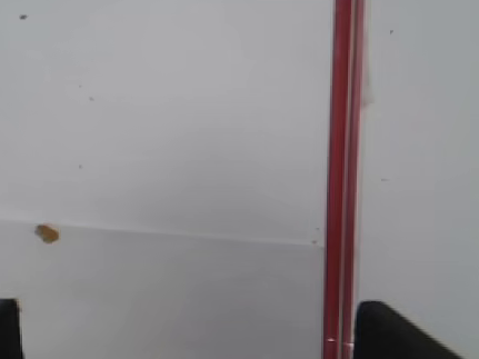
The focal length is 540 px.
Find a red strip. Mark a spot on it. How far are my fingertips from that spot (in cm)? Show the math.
Where the fingertips would meet: at (187, 343), depth ~ 11.9 cm
Red strip: at (347, 65), depth ~ 19.9 cm
Ahead = object depth - fingertip depth = 19.9 - 11.9 = 8.0 cm
Right of the fingertips ~ 5.8 cm
Down from the fingertips ~ -8.0 cm
Total distance = sqrt(ahead**2 + right**2 + down**2) = sqrt(8.0**2 + 5.8**2 + (-8.0)**2) = 12.7 cm
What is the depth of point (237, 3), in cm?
20.0
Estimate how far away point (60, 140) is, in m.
0.207
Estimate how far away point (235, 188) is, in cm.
20.5
